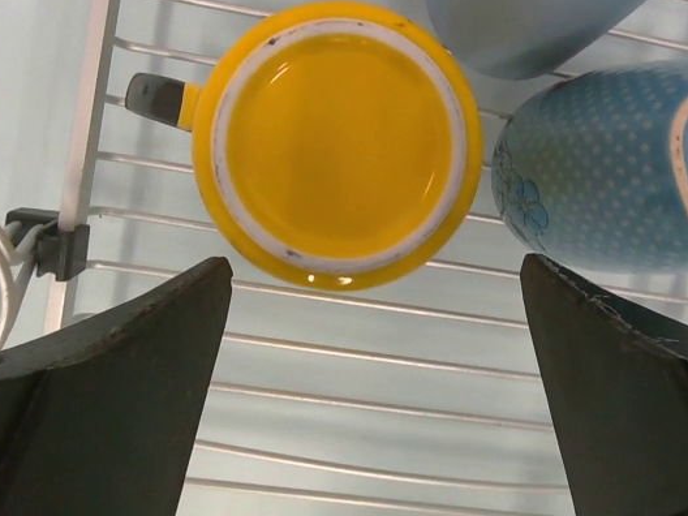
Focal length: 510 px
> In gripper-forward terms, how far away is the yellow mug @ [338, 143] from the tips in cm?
2.6 centimeters
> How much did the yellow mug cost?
The photo doesn't show what the yellow mug cost, so I can't tell.
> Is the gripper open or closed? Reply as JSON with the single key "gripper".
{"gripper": "open"}
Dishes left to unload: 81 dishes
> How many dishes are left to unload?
There are 81 dishes left to unload.
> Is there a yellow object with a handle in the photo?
Yes, there is.
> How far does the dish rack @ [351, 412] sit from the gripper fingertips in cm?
16.4 centimeters
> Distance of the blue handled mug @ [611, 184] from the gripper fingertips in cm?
7.4 centimeters
